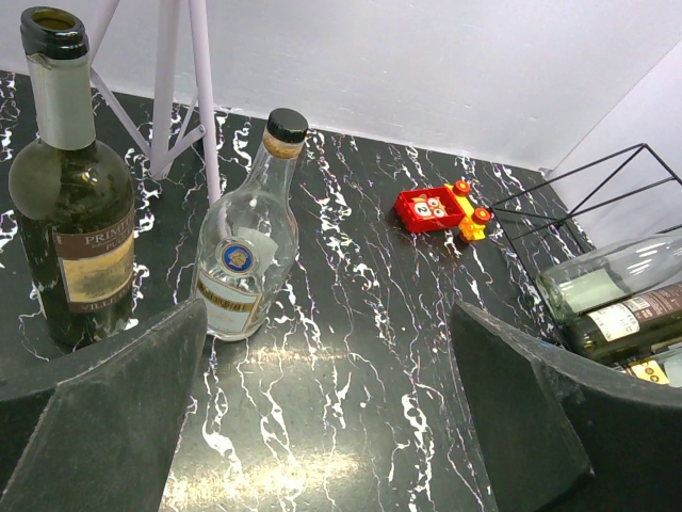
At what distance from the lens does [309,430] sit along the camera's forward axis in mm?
420

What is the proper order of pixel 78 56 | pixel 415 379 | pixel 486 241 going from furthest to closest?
pixel 486 241
pixel 415 379
pixel 78 56

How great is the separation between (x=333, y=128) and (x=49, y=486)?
765 mm

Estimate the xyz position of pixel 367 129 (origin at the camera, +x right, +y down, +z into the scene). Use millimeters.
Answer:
(65, -250, 802)

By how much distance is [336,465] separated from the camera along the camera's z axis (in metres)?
0.407

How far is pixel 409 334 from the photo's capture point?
1.779 ft

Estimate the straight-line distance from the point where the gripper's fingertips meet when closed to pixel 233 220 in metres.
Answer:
0.211

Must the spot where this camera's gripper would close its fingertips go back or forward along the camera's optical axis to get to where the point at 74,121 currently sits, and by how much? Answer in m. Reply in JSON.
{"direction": "forward", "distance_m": 0.089}

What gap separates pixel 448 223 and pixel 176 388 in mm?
624

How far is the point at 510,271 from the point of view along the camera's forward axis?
2.314 ft

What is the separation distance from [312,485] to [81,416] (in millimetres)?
364

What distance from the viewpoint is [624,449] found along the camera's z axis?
0.063 m

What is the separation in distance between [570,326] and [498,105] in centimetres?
46.4

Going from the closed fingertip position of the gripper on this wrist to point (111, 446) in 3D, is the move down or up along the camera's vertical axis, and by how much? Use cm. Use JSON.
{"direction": "down", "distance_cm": 2.1}

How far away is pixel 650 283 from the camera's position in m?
0.587

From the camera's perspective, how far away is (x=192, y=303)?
13.8 centimetres

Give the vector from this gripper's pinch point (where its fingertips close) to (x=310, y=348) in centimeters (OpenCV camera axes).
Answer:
(-2.4, 8.3, 32.9)

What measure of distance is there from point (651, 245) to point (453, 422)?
402mm

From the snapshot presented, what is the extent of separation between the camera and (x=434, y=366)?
0.525 metres

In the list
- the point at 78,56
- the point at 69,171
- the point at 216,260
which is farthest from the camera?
the point at 216,260

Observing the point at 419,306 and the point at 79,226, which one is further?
the point at 419,306

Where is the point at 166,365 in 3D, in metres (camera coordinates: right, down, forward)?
(-0.046, 0.029, 0.114)

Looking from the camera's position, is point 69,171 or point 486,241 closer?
point 69,171

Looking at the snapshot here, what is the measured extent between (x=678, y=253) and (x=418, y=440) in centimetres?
46.4

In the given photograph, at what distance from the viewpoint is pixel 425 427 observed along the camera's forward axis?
1.535 feet

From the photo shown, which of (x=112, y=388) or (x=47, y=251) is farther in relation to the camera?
(x=47, y=251)

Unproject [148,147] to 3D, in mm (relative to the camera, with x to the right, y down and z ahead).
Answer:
(-228, -138, 512)
